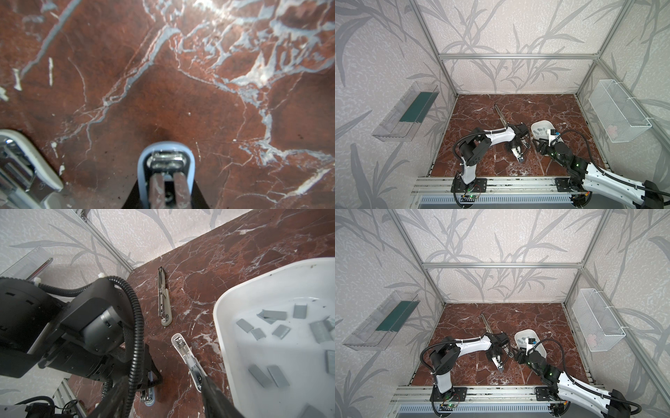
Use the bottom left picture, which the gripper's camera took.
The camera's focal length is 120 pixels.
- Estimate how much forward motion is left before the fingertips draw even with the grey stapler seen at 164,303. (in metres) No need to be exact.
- ~0.30m.
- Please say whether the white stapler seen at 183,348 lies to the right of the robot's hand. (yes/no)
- Yes.
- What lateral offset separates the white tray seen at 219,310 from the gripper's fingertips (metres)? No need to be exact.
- Right: 0.10m.
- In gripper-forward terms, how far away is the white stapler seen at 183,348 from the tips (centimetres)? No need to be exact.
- ~13cm.
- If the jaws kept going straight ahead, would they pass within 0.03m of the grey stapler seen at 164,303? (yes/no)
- No.
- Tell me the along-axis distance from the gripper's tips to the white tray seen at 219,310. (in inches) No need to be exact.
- ~5in.
